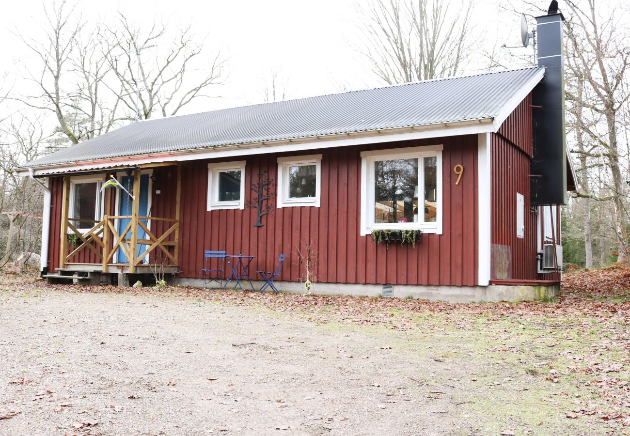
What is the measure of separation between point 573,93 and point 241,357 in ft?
51.1

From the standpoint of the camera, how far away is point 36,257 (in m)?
20.3

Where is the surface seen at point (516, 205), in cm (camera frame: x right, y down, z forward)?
(419, -26, 1206)

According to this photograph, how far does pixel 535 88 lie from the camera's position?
13258 millimetres

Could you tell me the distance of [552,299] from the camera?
10.8 metres

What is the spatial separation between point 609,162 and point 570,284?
3.60 meters

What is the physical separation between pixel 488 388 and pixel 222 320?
415cm

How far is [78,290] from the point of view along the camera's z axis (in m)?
12.0

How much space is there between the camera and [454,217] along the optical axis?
10.3 metres

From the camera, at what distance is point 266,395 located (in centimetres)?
443

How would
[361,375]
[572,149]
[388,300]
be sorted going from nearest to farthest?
1. [361,375]
2. [388,300]
3. [572,149]

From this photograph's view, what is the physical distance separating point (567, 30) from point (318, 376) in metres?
15.4

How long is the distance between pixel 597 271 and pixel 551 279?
6.53 m

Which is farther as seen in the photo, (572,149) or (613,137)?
(572,149)

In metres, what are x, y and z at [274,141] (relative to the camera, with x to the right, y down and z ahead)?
(-0.80, -1.49, 11.33)

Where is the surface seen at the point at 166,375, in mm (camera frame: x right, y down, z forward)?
(-1249, 1327, 4891)

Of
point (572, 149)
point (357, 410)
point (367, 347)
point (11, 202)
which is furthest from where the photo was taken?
point (11, 202)

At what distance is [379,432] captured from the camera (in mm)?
3695

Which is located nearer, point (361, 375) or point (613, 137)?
point (361, 375)

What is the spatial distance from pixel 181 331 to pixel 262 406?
298cm

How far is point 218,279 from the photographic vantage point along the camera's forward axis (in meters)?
12.8

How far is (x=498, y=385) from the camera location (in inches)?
184
